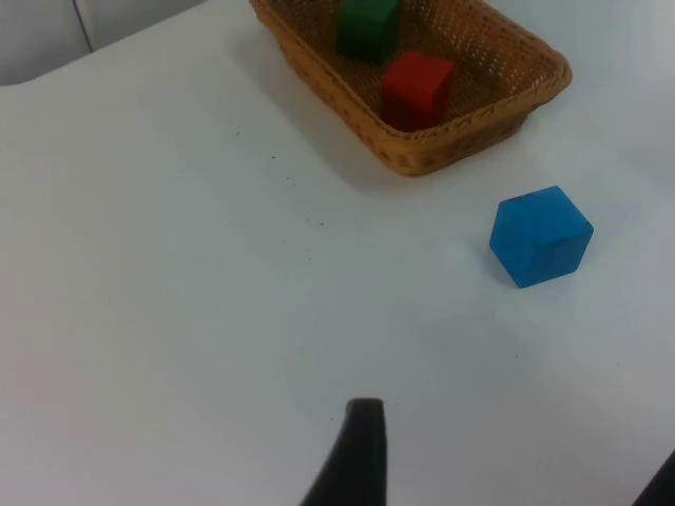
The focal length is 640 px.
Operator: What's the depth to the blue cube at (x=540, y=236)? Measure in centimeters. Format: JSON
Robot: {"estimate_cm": 46.3}
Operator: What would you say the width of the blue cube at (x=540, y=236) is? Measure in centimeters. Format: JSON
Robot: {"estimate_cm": 7.4}
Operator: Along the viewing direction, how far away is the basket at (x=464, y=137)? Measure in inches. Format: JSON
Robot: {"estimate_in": 20.7}
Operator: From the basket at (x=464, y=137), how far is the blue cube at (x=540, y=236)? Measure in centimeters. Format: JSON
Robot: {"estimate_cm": 11.3}
